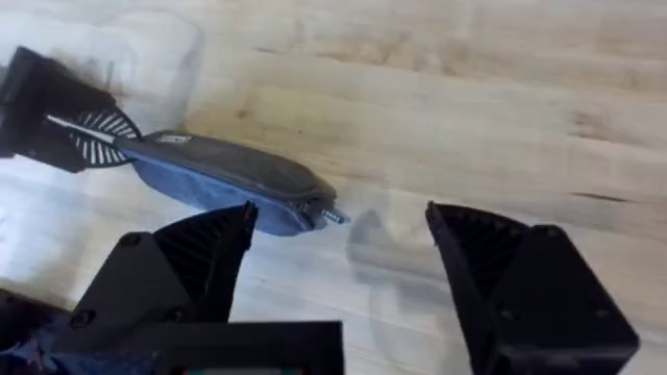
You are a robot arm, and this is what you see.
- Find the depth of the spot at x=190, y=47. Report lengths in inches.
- 19.5 inches.
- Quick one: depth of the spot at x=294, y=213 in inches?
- 15.0 inches.
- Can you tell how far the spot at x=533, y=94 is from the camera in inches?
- 16.1 inches.
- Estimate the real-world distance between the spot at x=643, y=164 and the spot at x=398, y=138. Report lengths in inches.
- 9.6 inches.
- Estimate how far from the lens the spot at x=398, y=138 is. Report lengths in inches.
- 17.0 inches.
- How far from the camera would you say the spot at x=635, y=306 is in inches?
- 14.5 inches.
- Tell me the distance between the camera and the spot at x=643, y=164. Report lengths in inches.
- 15.0 inches.
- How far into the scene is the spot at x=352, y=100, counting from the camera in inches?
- 17.5 inches.
